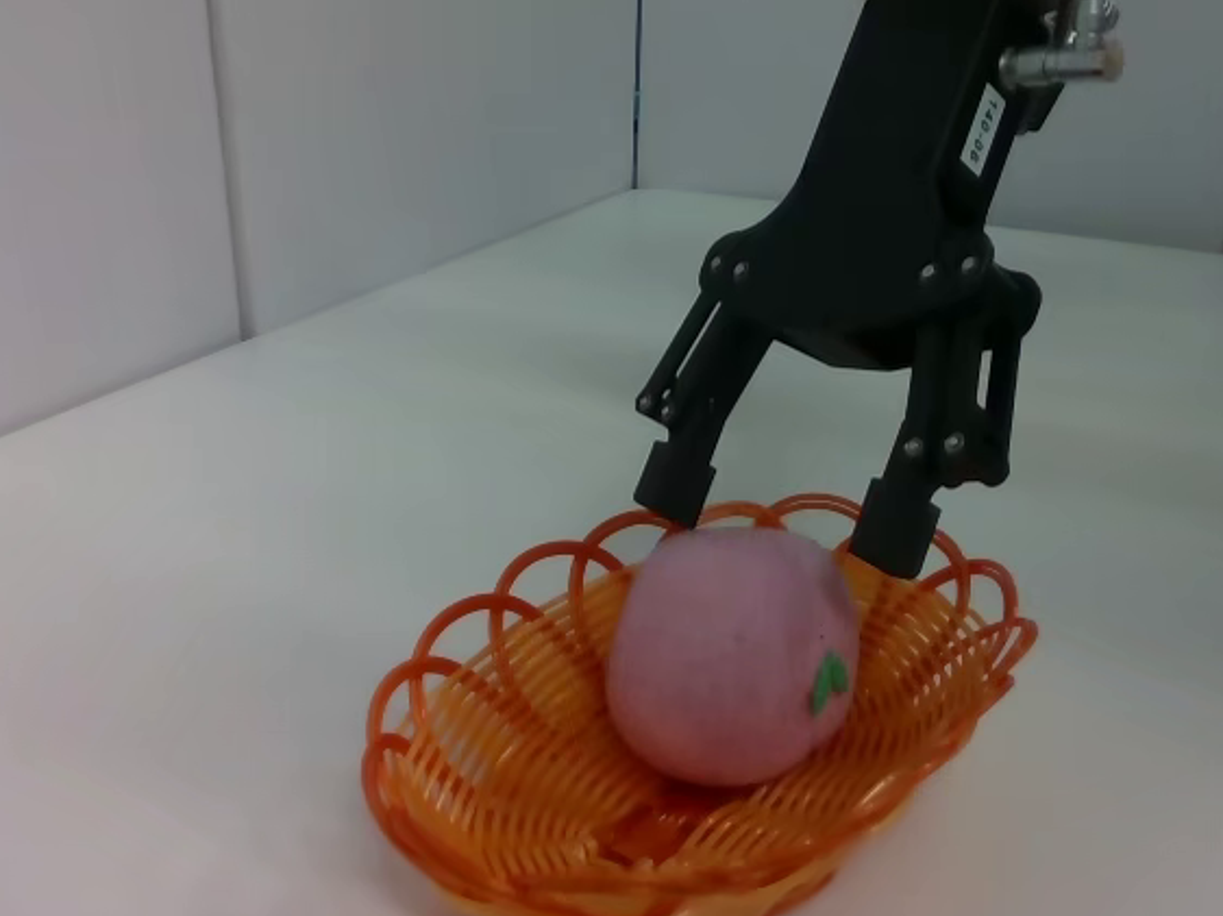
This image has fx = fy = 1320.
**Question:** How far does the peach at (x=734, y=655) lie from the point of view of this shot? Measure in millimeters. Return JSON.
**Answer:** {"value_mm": 294}

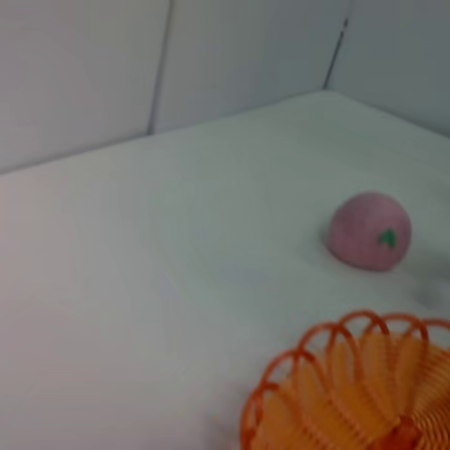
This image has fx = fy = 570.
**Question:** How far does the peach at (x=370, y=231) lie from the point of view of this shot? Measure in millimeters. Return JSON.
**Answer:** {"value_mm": 419}

